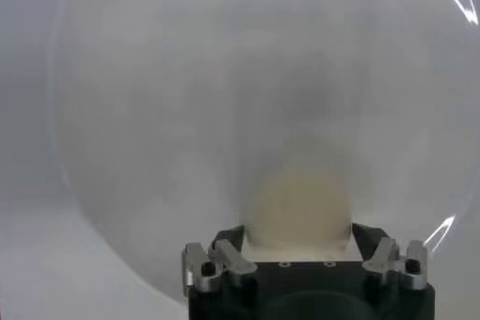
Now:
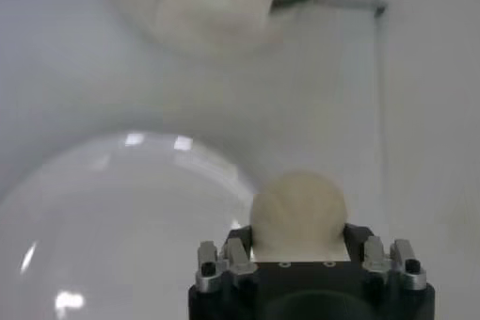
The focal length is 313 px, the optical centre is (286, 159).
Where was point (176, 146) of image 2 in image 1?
out of view
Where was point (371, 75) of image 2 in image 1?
out of view
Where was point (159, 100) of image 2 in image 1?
out of view
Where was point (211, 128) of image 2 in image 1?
out of view
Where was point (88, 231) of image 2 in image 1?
[225, 37]
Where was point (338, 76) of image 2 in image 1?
out of view
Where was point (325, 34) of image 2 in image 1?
out of view
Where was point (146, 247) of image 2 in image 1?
[309, 73]
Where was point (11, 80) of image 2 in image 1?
out of view
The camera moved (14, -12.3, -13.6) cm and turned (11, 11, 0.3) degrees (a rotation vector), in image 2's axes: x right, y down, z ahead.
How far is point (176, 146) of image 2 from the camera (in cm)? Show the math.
Same point in image 1: out of view, so can't triangulate
Estimated depth ≈ 38.6 cm
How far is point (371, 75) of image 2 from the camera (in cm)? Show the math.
Same point in image 1: out of view, so can't triangulate
Estimated depth ≈ 53.3 cm
